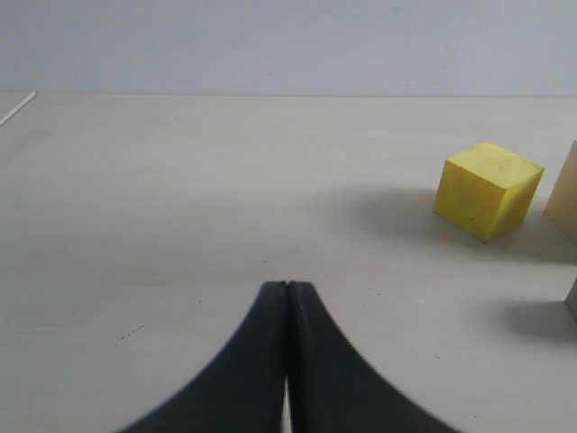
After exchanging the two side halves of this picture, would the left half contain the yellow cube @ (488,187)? yes
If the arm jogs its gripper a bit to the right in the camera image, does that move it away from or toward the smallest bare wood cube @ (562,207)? toward
